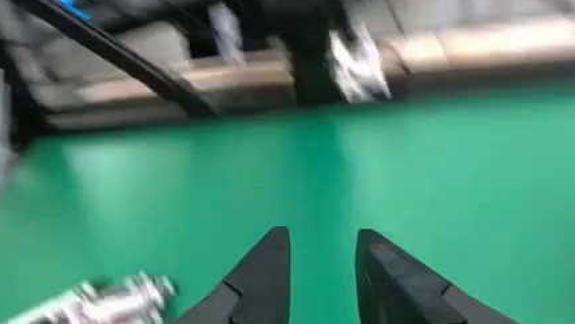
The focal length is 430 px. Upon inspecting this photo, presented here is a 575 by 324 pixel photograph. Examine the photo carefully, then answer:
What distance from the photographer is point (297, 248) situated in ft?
1.152

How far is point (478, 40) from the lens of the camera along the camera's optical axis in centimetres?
58.5

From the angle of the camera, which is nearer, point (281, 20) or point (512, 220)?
point (512, 220)

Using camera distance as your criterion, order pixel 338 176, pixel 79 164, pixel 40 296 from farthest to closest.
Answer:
1. pixel 79 164
2. pixel 338 176
3. pixel 40 296

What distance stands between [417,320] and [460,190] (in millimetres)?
338

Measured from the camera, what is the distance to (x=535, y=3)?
263.8cm

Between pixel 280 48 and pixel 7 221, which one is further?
pixel 280 48

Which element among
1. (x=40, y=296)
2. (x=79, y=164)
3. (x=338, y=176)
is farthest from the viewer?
(x=79, y=164)

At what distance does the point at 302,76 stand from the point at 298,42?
4.2cm

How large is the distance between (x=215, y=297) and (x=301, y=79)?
464 mm

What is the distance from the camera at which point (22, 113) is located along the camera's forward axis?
0.526 m

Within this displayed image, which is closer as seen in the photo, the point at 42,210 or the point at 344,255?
the point at 344,255

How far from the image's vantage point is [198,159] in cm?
46.7

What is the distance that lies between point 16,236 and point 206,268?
7.96 inches

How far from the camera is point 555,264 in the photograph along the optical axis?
0.312 m

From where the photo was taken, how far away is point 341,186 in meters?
0.405

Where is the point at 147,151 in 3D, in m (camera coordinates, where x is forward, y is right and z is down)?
(0.493, -0.159, -0.011)

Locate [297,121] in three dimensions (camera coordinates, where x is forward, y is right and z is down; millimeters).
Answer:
(507, 11, -47)

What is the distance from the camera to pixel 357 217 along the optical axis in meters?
0.370

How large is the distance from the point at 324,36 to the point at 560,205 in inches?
11.10

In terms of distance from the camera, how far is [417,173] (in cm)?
40.8

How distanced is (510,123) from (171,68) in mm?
444

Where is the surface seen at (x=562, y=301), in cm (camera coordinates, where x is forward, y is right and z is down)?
(28.9, 18.2, 9.3)
